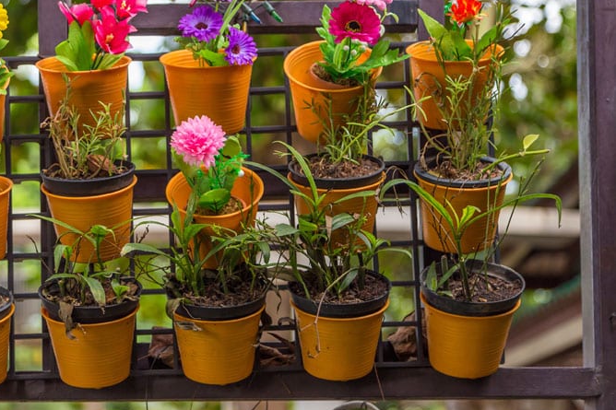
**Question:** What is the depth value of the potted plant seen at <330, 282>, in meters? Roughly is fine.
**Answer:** Approx. 1.4 m.

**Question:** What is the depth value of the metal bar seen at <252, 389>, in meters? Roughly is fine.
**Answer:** Approx. 1.5 m.

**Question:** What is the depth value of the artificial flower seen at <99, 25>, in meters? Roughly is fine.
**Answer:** Approx. 1.4 m.

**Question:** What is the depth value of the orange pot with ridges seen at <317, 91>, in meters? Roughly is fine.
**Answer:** Approx. 1.5 m.

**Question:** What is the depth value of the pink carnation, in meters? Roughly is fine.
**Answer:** Approx. 1.4 m.

